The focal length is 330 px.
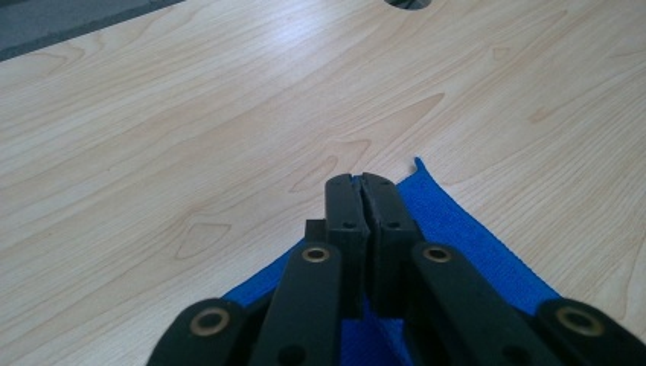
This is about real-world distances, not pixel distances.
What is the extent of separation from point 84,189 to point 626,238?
0.310 meters

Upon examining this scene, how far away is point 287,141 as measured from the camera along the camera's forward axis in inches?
8.10

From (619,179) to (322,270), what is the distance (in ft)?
0.792

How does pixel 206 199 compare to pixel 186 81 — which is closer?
pixel 206 199

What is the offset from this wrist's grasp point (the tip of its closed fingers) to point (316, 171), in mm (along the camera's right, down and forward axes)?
(-14, -14, 83)

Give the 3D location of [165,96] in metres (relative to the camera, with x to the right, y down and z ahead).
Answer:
(-0.103, -0.056, 0.215)

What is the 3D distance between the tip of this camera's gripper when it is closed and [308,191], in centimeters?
7.9

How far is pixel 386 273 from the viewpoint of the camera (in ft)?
0.265

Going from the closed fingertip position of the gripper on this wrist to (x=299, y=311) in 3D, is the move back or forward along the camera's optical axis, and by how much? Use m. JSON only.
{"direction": "back", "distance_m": 0.058}

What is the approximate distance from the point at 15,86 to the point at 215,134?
0.438 ft

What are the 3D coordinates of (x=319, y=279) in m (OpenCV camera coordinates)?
(-0.001, 0.019, 0.064)

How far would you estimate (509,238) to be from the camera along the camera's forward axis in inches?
7.33

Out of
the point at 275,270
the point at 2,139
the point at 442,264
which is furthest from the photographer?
the point at 2,139

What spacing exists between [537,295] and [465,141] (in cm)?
10.0

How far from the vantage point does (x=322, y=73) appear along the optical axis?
0.773ft

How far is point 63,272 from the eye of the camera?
6.27 inches

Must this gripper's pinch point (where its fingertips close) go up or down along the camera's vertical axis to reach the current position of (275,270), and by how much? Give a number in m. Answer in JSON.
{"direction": "down", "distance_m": 0.036}

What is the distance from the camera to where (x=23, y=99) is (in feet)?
0.673

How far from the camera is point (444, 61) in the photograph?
0.828 feet

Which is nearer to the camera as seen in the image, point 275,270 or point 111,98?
point 275,270

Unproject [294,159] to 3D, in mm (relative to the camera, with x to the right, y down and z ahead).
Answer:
(-17, -14, 200)

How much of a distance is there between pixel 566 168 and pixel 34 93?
1.128ft

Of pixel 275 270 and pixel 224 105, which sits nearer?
pixel 275 270

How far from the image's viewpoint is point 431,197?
0.190m

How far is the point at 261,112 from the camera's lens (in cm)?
21.5

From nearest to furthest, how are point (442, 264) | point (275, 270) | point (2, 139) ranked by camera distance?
point (442, 264)
point (275, 270)
point (2, 139)

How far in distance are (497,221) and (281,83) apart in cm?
16.3
